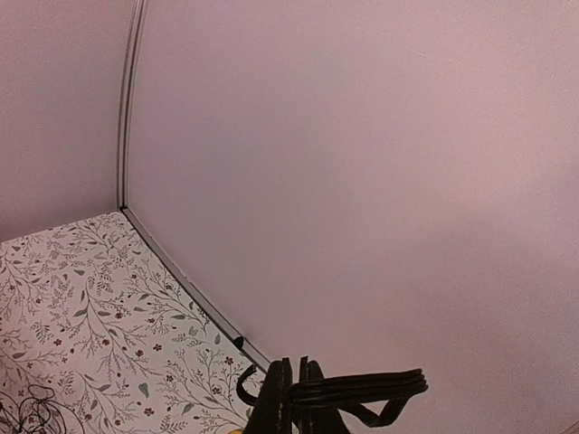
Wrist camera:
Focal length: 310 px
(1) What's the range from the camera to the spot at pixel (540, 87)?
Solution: 22 centimeters
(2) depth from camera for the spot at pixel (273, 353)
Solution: 59 centimeters
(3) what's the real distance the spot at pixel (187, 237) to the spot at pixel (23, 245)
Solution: 49 centimeters
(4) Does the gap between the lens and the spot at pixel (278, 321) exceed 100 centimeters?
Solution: no
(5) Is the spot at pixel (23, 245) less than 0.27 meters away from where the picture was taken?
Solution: no
